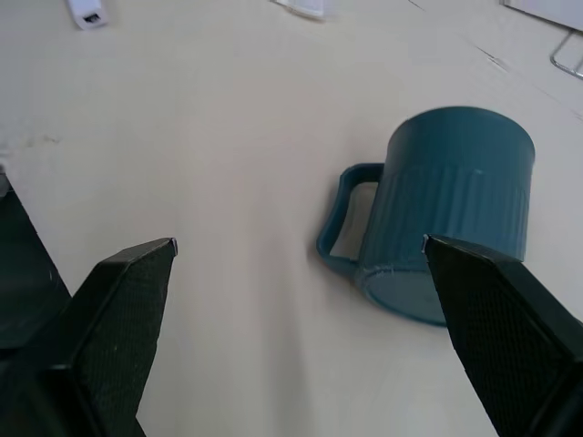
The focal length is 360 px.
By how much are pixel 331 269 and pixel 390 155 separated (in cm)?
7.5

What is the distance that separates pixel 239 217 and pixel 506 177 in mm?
150

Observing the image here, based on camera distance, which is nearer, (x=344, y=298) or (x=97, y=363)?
(x=97, y=363)

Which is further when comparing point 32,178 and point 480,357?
point 32,178

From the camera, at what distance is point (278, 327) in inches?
7.88

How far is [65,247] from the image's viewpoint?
0.705 ft

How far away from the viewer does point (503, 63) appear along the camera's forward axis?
1.139 ft

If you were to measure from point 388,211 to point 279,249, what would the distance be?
0.247ft

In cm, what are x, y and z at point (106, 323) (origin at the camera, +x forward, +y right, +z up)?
(6.1, -3.1, -1.8)

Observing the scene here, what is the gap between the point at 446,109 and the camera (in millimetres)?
185

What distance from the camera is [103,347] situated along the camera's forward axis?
0.060 meters

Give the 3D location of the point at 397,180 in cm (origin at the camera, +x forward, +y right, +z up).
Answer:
(18.3, 5.7, 1.9)

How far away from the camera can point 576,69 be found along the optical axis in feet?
1.125

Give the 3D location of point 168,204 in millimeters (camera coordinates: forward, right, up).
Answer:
(234, -77, 9)

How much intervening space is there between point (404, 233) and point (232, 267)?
0.104 metres

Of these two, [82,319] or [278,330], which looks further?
[278,330]

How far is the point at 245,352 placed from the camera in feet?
0.630

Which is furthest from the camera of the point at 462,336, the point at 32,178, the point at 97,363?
the point at 32,178

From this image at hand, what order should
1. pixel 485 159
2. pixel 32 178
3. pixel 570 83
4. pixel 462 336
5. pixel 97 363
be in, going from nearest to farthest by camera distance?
pixel 97 363 → pixel 462 336 → pixel 485 159 → pixel 32 178 → pixel 570 83

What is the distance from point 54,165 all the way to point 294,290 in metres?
0.188

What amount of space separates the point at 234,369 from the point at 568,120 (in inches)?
13.22

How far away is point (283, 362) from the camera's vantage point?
19.0cm

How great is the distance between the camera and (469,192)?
0.535 feet
